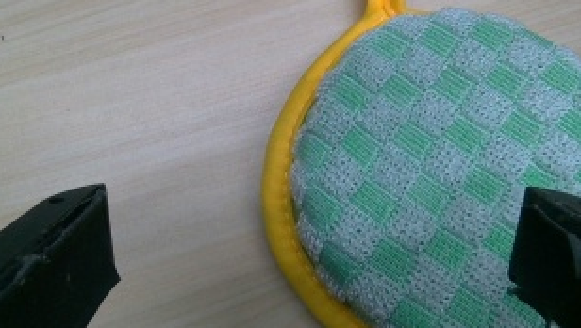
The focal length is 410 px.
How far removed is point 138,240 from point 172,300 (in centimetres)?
2.4

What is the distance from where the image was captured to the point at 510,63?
4.98 inches

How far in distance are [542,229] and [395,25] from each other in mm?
79

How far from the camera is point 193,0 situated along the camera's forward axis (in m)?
0.163

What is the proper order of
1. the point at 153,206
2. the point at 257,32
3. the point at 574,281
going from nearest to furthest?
the point at 574,281 < the point at 153,206 < the point at 257,32

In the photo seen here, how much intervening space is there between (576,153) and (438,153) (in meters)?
0.039

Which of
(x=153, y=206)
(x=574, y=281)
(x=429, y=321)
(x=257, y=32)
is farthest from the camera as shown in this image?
(x=257, y=32)

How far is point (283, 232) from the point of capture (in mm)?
129

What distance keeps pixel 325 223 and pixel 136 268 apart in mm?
67

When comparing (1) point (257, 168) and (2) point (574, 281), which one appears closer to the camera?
(2) point (574, 281)

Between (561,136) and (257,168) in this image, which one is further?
(257,168)

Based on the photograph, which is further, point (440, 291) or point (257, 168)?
point (257, 168)

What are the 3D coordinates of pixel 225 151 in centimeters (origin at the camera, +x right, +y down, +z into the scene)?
(-2.4, -0.4, 14.7)

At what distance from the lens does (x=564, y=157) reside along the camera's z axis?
118 mm

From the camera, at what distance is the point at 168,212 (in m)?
0.140

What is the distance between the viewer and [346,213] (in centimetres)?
11.4

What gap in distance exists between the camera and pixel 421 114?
12.1cm

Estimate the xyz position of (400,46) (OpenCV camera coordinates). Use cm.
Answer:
(3.4, -3.6, 12.8)

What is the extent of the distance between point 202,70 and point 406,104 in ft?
0.253

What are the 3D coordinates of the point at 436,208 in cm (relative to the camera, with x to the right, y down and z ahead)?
(4.0, 1.2, 11.4)

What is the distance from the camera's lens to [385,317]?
0.110 metres

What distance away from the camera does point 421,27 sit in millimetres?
131

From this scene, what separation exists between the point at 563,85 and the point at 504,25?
2.5 cm
